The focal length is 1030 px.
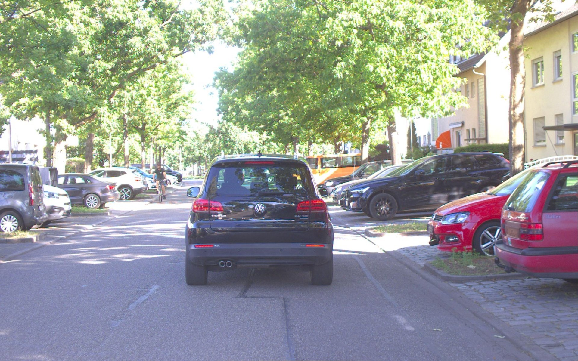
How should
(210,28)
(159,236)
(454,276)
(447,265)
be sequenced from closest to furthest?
(454,276), (447,265), (159,236), (210,28)

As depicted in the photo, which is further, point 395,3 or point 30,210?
point 395,3

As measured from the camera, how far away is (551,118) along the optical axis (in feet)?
159

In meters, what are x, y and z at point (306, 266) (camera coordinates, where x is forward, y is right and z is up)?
(11.76, 0.22, -1.02)

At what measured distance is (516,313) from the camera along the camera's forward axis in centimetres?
1099

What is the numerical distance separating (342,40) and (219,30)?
20.1 ft

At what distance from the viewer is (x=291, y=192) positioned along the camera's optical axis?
11908 mm

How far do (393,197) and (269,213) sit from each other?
50.9ft

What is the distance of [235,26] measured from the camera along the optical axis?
50.2 m

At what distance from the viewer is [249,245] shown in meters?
11.8

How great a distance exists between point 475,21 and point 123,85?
21207 millimetres

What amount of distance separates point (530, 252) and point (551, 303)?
0.69 meters

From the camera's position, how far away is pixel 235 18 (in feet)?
137

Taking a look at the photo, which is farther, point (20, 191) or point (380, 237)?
point (20, 191)

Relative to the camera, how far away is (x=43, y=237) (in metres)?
24.4

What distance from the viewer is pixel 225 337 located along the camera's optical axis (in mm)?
9540

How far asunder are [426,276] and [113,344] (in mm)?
6524

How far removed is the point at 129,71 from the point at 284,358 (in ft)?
139

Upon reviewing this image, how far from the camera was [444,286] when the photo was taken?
13.4 meters

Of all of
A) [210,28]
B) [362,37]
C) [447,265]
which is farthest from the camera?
[210,28]

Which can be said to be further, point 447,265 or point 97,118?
point 97,118

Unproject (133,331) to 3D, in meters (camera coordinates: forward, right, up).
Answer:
(9.87, -1.47, -1.47)

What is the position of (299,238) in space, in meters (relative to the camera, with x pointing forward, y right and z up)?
(11.75, 0.14, -0.69)
